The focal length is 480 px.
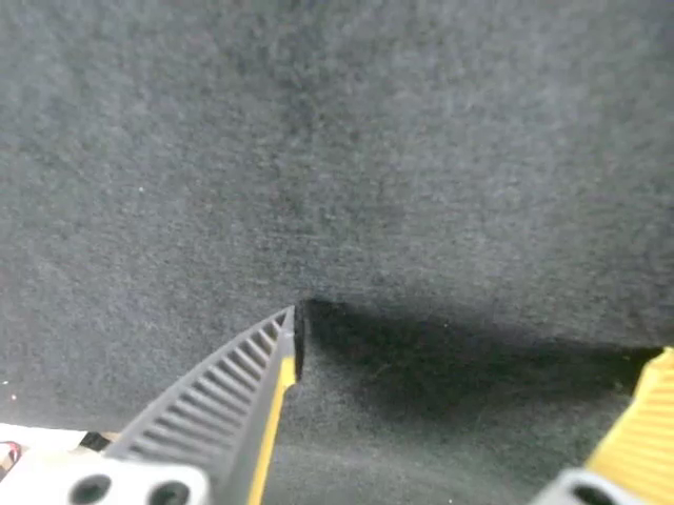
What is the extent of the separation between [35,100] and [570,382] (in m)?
0.185

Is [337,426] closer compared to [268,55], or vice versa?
[268,55]

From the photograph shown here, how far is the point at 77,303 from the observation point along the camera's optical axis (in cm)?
19.9

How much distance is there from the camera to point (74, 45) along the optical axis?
13.4 centimetres

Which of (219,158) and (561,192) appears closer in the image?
(561,192)

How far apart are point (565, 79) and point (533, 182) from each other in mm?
26

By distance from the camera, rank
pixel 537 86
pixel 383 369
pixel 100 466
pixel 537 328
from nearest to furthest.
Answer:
pixel 100 466, pixel 537 86, pixel 537 328, pixel 383 369

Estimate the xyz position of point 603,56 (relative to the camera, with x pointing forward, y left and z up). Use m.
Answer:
(0.104, -0.061, 0.041)

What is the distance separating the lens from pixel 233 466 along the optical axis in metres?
0.084

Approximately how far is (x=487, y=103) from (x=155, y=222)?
0.114 m

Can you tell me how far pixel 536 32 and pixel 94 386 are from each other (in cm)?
21.3

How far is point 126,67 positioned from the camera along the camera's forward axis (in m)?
0.135

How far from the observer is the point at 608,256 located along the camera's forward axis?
0.404ft

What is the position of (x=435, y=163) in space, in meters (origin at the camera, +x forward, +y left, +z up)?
(0.129, -0.029, 0.022)

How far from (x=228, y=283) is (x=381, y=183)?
0.071 metres

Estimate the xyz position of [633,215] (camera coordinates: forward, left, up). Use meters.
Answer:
(0.117, -0.075, 0.008)

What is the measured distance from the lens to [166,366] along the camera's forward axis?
197mm

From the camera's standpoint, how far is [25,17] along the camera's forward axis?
0.131 metres

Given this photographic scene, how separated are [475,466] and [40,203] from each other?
0.613 feet

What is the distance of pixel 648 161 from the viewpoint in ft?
0.377

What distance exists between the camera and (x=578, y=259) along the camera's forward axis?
12.5 centimetres

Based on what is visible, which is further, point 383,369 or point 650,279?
point 383,369

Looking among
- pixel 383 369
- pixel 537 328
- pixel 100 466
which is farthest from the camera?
pixel 383 369
